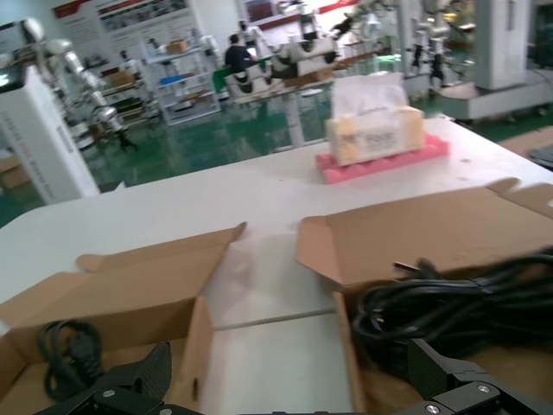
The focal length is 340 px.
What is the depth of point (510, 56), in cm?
222.8
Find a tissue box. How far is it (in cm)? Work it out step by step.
Location: (377, 134)
Opposite edges: (372, 111), (381, 156)
Size in pixels = sqrt((381 - 372)^2 + (156 - 111)^2) = 46 px
Real size ≈ 8.1 cm
Distance = focal length * real size / size in pixels = 340 * 8.1 / 46 = 59.9 cm
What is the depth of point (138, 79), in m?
5.44
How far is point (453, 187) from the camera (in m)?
0.52
